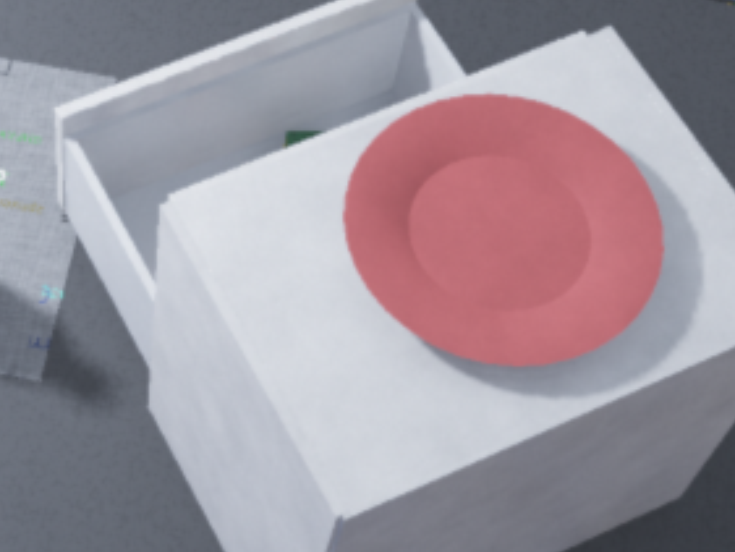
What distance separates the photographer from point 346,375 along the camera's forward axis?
1.225 metres

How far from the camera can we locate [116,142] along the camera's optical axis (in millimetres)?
1564

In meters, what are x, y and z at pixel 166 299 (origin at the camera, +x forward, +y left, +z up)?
(1.358, 0.151, -0.018)

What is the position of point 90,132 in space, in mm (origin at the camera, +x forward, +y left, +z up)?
(1533, 235, 123)

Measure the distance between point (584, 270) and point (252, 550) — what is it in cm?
34.5

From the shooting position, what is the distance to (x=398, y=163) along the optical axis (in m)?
1.302

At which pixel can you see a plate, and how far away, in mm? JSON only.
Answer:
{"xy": [503, 228], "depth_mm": 1294}

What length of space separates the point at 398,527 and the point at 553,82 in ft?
1.159

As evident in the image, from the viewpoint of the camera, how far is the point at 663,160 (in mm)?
1345

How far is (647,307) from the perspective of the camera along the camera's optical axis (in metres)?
1.282

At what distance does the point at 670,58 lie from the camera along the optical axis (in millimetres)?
1812

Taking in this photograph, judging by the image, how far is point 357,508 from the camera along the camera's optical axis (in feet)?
3.865

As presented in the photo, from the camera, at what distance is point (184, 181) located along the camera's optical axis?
65.31 inches
